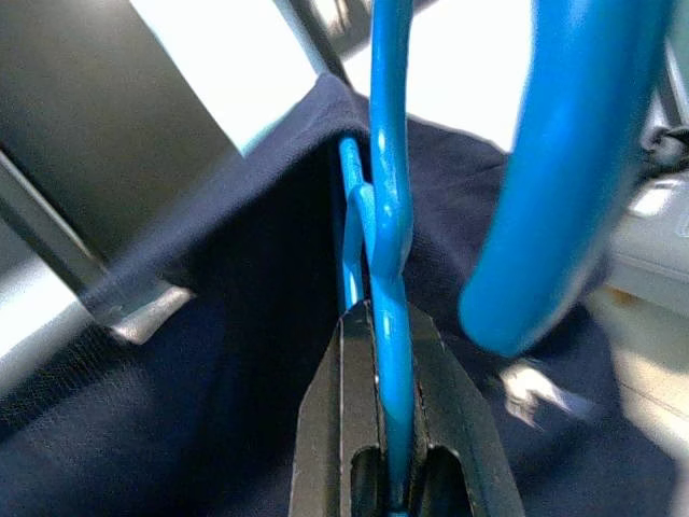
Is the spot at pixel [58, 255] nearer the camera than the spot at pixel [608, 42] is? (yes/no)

no

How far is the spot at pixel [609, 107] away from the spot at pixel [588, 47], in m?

0.027 meters

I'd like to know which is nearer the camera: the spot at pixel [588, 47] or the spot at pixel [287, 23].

the spot at pixel [588, 47]

